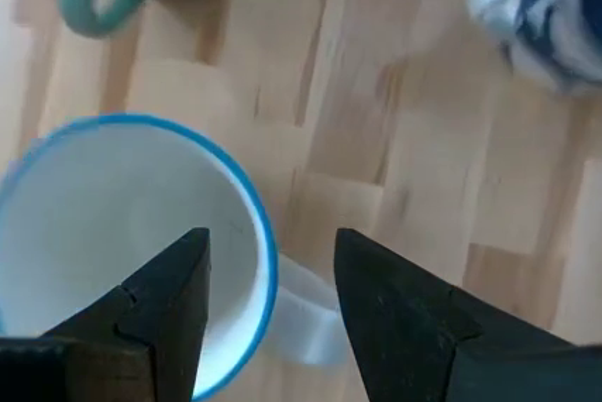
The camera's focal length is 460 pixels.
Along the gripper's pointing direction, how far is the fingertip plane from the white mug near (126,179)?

3.4cm in the pointing direction.

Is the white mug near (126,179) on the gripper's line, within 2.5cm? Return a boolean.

False

